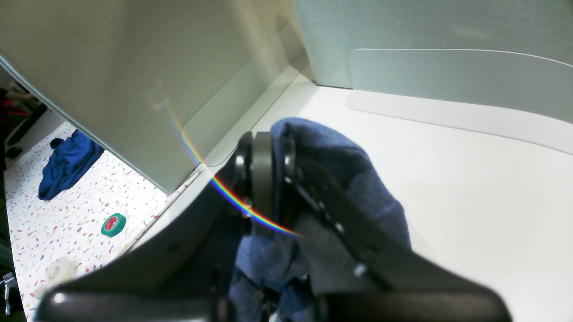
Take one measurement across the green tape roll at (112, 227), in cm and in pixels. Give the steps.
Actual size: about 5.6 cm
Opposite edges: (104, 234), (123, 216)
Apparent size = sqrt((123 - 104)^2 + (234 - 216)^2) = 26 px
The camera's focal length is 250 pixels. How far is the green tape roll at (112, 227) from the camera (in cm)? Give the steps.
Depth = focal length * actual size / apparent size = 250 * 5.6 / 26 = 53.8 cm
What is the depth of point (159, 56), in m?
0.421
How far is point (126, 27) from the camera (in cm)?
37.5
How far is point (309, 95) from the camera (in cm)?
58.0
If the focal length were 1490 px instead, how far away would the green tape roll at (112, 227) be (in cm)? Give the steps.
Depth = focal length * actual size / apparent size = 1490 * 5.6 / 26 = 320.9 cm
